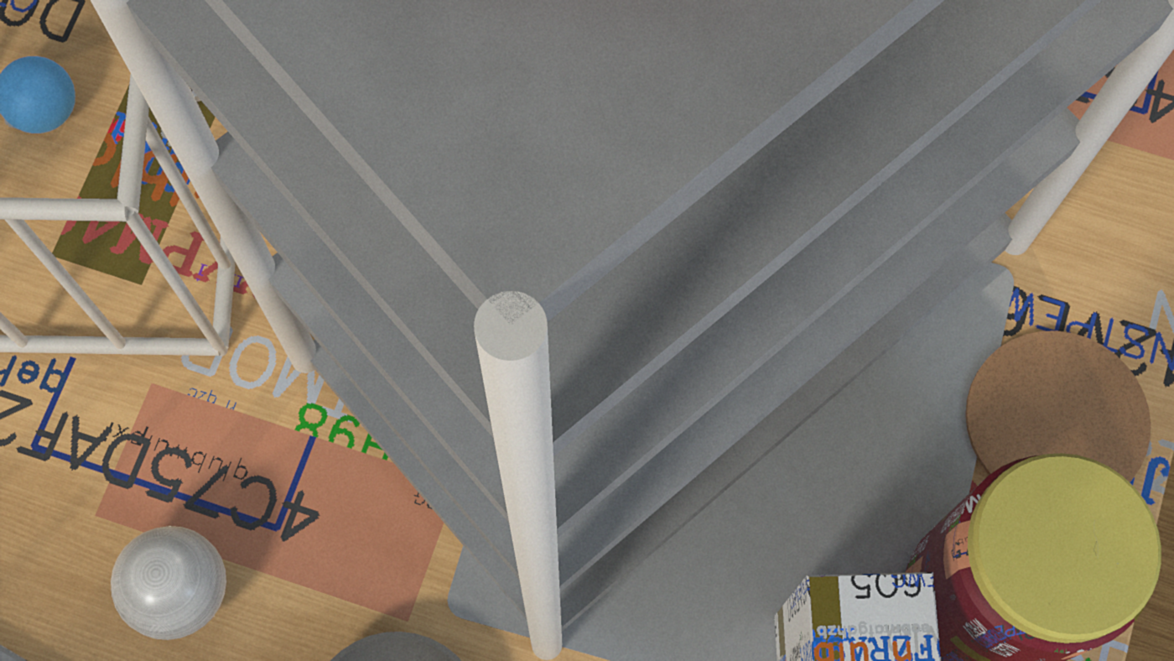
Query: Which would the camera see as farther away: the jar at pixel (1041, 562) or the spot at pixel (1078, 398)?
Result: the spot at pixel (1078, 398)
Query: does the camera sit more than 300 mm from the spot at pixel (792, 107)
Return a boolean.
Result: true
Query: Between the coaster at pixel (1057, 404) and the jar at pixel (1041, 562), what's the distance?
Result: 195 mm
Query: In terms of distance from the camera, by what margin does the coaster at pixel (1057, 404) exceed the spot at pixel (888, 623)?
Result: 161 mm
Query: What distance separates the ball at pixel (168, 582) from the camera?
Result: 829 mm
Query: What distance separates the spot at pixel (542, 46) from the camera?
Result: 383 mm
